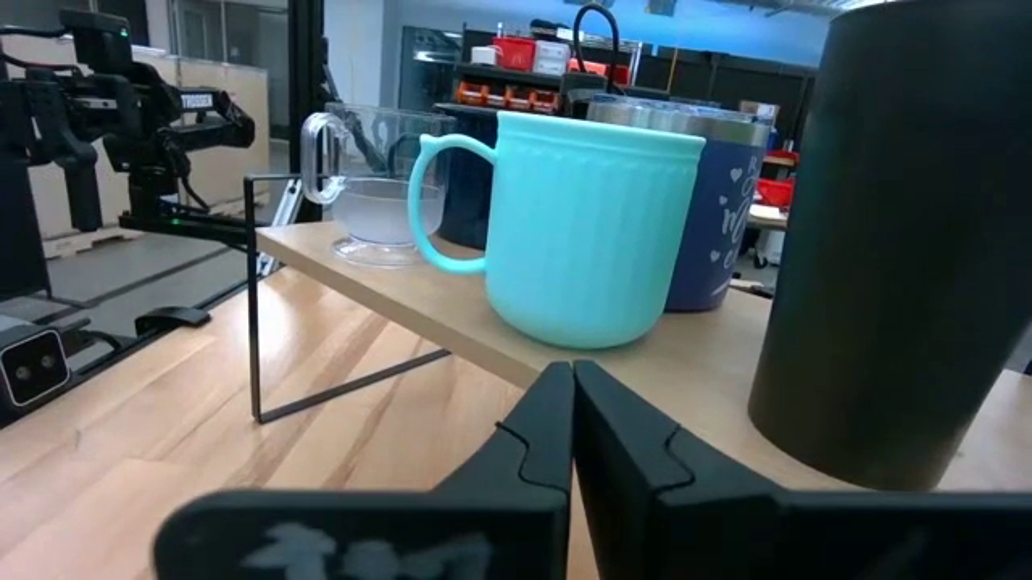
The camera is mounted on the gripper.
Operator: Which way would a fan aimed from the tall black mug at (900, 316) at the cyan handled mug at (592, 184) push the air, left or right as seen by the camera?
Robot: left
Operator: Seen from the camera, is the motion right or left when the hand shifts sideways from where the tall black mug at (900, 316) is to where the cyan handled mug at (592, 184) is?
Robot: left
